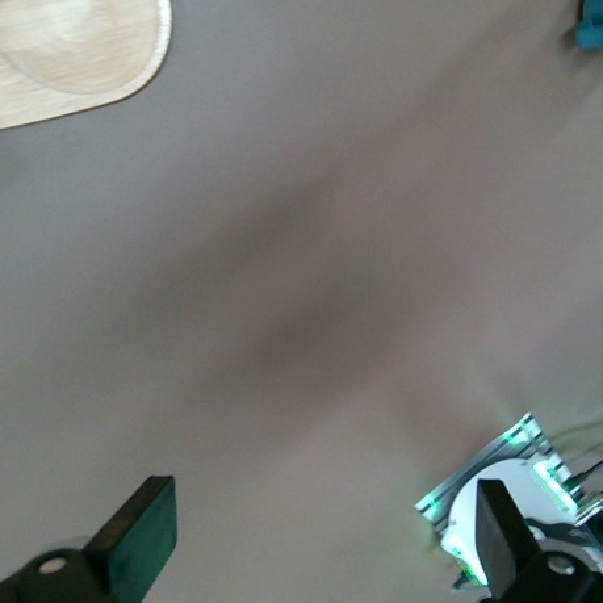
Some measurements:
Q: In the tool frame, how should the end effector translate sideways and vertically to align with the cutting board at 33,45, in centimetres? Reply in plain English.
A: The sideways and vertical offset from the gripper's axis to the cutting board at 33,45 is 22.3 centimetres left and 22.1 centimetres up.
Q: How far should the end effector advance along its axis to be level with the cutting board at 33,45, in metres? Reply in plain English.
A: The approach depth from the fingertips to the cutting board at 33,45 is about 0.216 metres.
